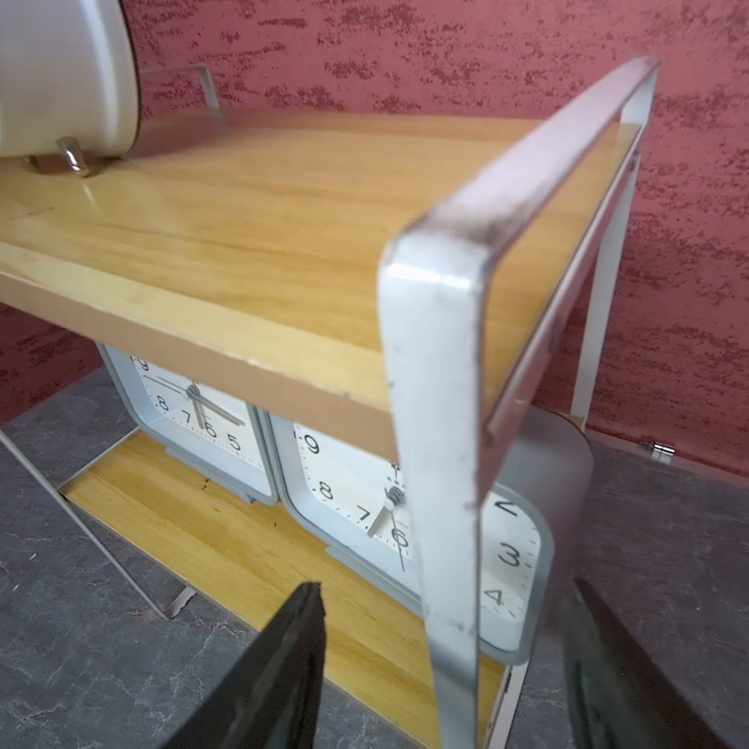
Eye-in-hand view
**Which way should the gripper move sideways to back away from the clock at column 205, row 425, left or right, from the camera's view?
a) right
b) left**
a

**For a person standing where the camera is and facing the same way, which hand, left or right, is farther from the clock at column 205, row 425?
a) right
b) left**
a

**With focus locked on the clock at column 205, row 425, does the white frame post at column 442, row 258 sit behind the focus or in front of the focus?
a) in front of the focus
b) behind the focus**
a

